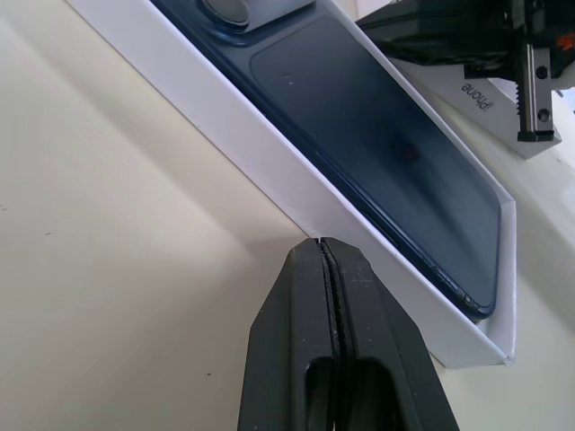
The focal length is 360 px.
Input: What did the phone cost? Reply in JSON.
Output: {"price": null, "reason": "The photo can't show the phone's price."}
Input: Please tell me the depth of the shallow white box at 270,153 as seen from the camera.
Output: 0.095 m
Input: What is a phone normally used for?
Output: A phone is normally used for calling, messaging and running apps.
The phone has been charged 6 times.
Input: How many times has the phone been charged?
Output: The phone has been charged 6 times.
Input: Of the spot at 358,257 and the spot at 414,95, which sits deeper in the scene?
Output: the spot at 414,95
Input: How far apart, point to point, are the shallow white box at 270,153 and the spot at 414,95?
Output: 0.105 m
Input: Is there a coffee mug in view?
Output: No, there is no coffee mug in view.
